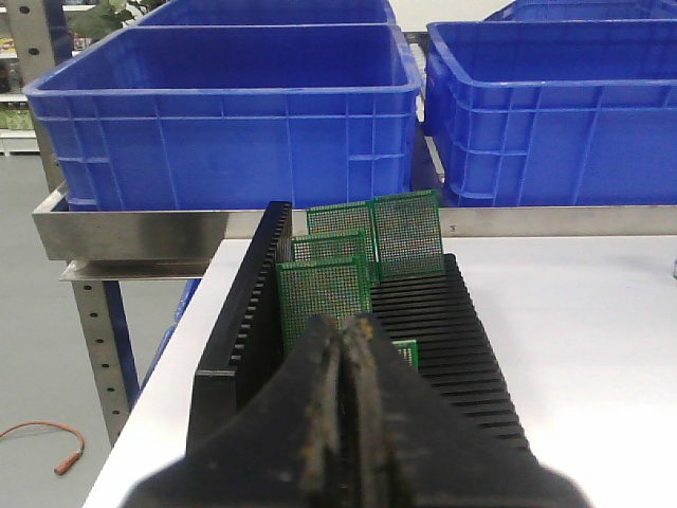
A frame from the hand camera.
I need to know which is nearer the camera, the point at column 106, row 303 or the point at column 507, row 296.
the point at column 507, row 296
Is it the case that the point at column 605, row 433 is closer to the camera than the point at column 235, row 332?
no
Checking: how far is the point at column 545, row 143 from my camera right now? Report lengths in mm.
~574 mm
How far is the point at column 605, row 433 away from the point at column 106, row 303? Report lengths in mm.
~713 mm
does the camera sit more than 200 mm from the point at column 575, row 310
yes
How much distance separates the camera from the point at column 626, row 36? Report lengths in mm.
~800 mm
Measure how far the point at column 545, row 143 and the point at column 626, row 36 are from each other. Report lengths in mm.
~369 mm
